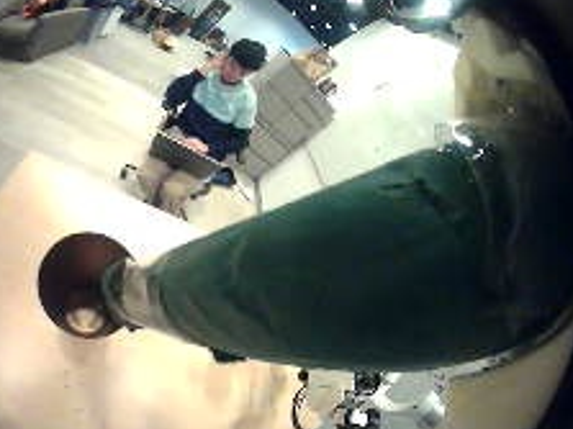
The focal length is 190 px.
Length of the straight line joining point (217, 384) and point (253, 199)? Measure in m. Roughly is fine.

The distance is about 2.1 m.

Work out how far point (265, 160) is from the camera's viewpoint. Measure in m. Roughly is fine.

It's about 2.5 m away.

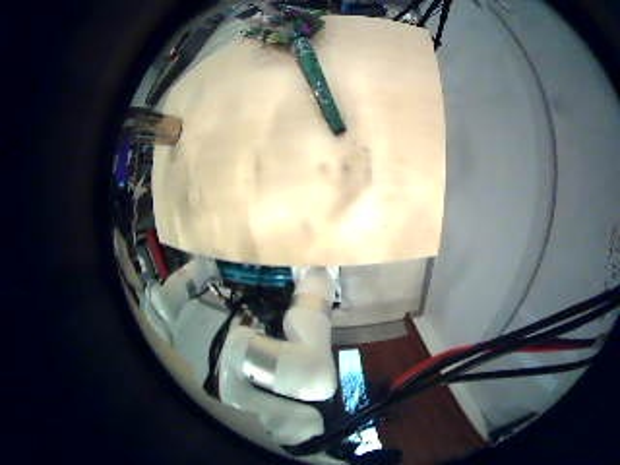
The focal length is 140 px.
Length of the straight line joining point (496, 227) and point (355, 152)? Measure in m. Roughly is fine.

The distance is about 0.6 m.

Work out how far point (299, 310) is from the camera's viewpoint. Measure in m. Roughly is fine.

It's about 0.2 m away.

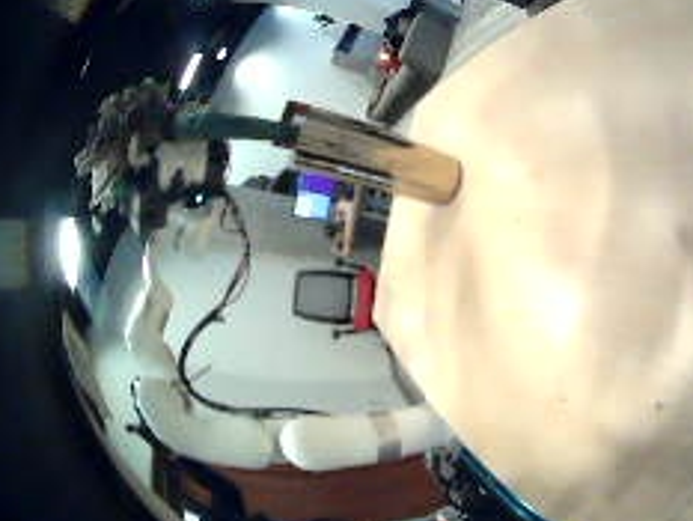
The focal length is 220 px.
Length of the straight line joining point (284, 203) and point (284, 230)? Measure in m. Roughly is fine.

The distance is about 0.3 m.

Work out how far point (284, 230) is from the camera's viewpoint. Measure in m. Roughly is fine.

It's about 2.5 m away.

